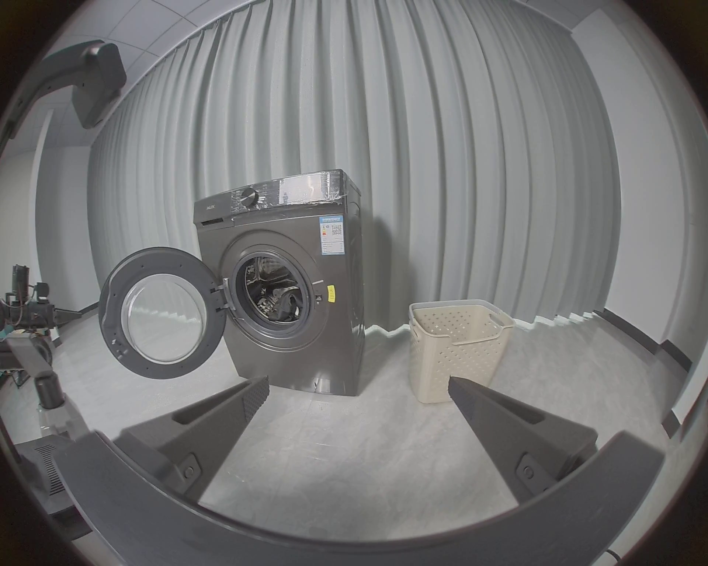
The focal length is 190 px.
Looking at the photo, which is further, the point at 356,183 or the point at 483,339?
the point at 356,183

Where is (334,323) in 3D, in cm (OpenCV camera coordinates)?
(-6.5, 13.3, 61.6)

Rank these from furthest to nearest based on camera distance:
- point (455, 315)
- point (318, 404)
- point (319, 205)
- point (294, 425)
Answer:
point (455, 315) > point (318, 404) > point (294, 425) > point (319, 205)

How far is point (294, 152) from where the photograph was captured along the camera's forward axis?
3.112 ft

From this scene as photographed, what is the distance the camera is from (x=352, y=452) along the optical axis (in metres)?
0.500

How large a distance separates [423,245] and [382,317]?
49.3 cm

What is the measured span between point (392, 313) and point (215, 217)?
1.012m

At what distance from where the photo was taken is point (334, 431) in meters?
0.582

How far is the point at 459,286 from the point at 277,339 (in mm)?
1017

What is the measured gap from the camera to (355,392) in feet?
2.339

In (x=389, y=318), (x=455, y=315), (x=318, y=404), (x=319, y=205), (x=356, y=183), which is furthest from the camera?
(x=389, y=318)

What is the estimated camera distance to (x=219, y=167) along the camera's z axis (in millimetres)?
994

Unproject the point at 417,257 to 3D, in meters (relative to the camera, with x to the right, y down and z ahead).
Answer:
(0.365, -0.147, 1.062)

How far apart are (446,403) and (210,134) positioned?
201.7 cm

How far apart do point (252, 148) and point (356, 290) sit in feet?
3.450

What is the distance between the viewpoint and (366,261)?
1084mm

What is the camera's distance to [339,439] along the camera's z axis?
1.807 ft

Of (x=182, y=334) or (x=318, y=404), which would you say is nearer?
(x=182, y=334)

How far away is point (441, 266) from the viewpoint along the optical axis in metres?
1.061

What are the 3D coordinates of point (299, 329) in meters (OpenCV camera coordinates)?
(-0.193, 0.167, 0.655)

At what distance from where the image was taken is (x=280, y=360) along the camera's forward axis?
713mm

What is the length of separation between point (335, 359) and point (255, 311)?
0.376 m
